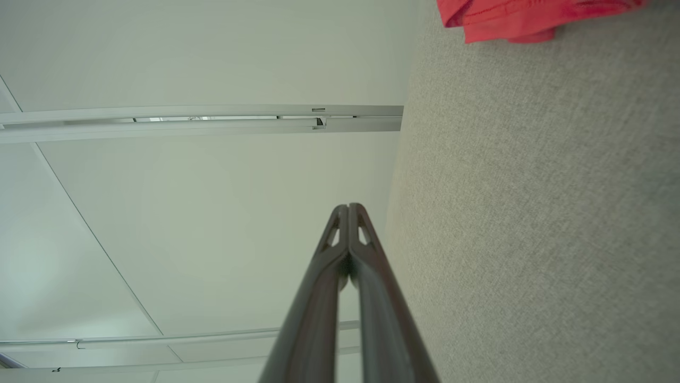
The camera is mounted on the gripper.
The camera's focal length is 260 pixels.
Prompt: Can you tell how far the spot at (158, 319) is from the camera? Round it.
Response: around 111 cm

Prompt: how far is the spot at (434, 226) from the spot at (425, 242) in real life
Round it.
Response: around 3 cm

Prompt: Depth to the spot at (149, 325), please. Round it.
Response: around 111 cm

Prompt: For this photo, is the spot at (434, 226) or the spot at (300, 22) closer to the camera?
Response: the spot at (434, 226)

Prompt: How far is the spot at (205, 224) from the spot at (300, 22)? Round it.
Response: around 68 cm

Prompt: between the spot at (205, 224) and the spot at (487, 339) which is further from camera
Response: the spot at (205, 224)

